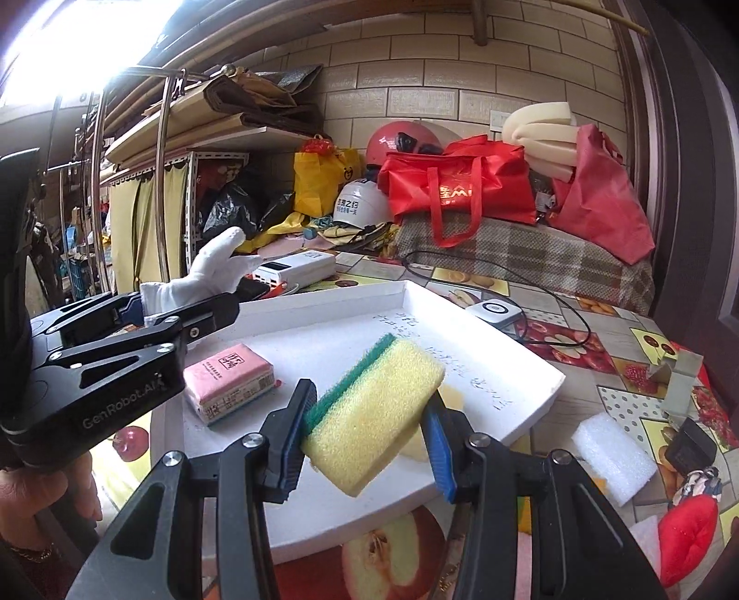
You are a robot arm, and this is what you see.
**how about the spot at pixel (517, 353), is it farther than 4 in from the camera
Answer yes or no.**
Yes

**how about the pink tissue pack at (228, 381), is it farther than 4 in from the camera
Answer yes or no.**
Yes

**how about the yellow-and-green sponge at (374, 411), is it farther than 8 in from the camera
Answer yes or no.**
No

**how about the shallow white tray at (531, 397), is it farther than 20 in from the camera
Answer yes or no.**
No

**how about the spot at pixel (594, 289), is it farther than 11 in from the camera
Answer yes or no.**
Yes

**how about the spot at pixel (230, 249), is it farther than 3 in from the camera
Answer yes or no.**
Yes

